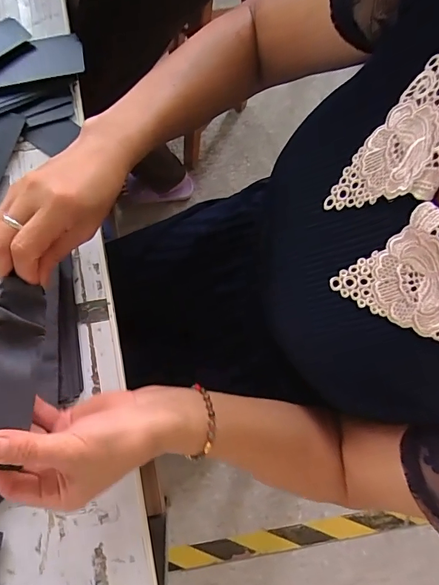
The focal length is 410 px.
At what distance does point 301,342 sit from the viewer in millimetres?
419

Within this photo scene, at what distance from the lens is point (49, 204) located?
0.27 m

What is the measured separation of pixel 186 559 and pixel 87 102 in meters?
1.11

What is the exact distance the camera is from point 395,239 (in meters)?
0.26

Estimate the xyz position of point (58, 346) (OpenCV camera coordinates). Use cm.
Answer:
(-15.5, 5.2, 37.2)

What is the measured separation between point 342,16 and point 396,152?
0.451 feet

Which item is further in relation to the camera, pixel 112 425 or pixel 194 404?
pixel 194 404

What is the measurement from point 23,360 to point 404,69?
0.36 m

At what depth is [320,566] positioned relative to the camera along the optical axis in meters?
1.10

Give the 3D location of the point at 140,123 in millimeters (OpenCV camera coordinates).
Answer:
(-69, -143, 346)

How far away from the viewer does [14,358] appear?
0.28 m

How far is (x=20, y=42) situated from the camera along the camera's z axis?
42.3 centimetres

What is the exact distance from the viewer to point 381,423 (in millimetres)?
338

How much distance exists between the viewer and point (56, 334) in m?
0.37

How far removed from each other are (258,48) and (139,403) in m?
0.34

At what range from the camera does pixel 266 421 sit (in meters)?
0.37

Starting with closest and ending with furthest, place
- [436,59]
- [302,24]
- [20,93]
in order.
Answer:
[436,59] → [302,24] → [20,93]

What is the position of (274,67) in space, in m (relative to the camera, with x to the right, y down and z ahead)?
(0.049, -0.216, 0.414)

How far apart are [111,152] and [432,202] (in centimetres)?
22.0

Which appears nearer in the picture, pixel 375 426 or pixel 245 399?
pixel 375 426

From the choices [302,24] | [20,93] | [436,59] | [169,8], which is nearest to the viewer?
[436,59]

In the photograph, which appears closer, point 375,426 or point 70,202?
point 70,202

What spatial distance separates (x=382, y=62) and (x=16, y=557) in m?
0.51
